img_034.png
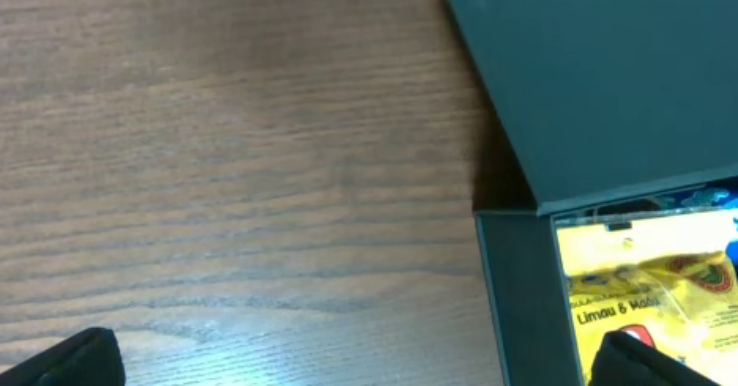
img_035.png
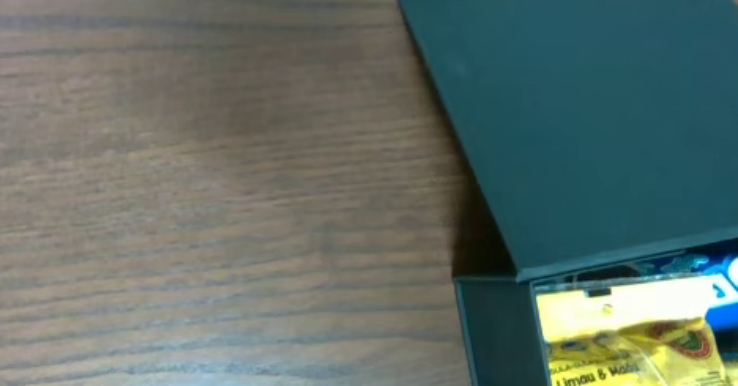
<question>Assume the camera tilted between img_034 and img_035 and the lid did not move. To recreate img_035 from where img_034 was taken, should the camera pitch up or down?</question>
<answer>Up</answer>
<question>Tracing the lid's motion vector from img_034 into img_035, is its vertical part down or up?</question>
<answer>Down</answer>
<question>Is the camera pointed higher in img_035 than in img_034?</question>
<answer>Yes</answer>
